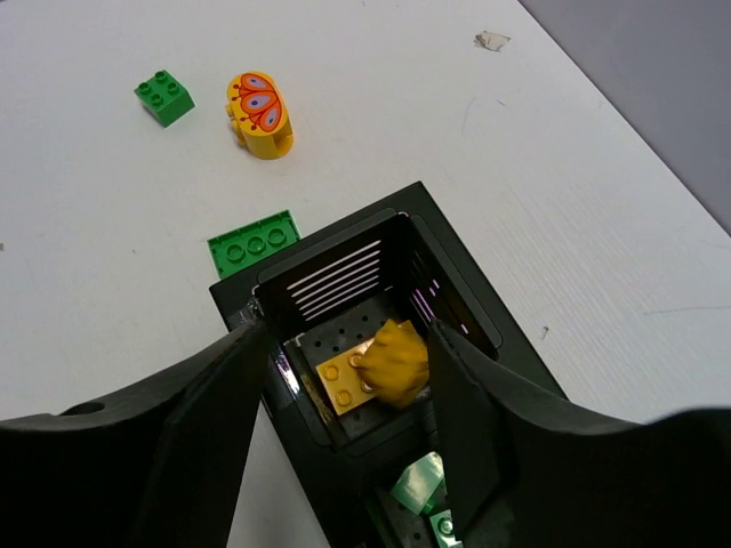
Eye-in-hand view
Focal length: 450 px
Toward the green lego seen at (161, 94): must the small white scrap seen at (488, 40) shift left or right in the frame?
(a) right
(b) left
b

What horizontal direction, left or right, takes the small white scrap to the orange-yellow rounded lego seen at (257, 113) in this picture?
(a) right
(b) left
b

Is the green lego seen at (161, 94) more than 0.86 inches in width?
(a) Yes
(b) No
a

